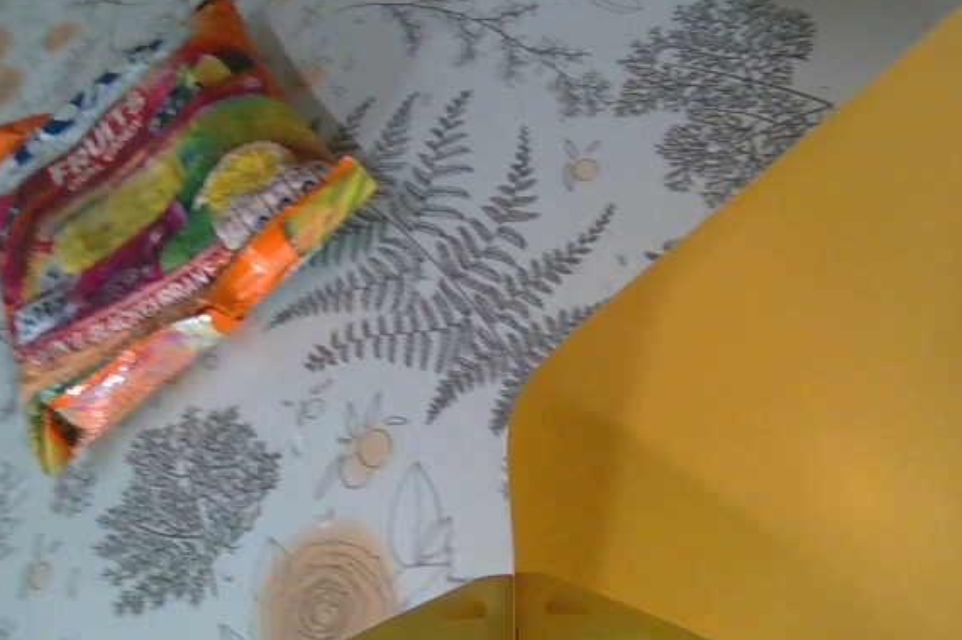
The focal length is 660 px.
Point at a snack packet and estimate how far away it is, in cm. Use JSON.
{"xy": [146, 256], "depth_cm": 19.3}
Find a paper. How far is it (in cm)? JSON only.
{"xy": [807, 373], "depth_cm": 14.3}
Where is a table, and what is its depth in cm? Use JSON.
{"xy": [434, 292], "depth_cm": 19.4}
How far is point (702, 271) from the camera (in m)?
0.16
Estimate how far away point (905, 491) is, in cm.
12.9
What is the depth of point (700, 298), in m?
0.16
